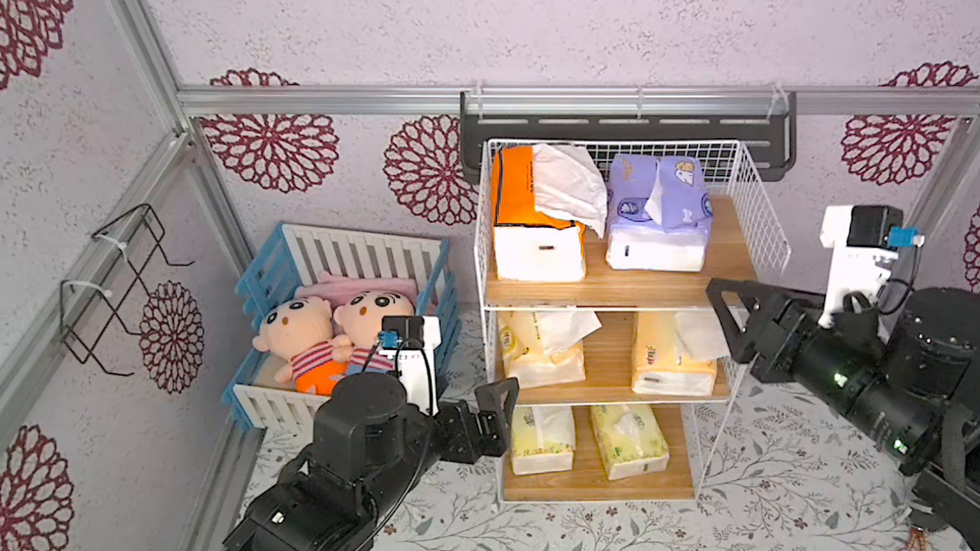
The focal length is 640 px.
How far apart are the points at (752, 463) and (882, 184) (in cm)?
53.0
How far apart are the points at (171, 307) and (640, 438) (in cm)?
73.6
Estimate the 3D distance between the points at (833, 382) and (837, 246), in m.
0.10
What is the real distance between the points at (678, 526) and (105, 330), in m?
0.80
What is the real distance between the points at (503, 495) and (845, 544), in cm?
50.6
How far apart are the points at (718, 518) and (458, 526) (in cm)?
39.0
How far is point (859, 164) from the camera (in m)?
1.07
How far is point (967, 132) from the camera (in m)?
0.98
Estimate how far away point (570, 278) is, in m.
0.68
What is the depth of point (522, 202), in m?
0.66
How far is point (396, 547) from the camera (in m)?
0.94
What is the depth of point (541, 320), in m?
0.79
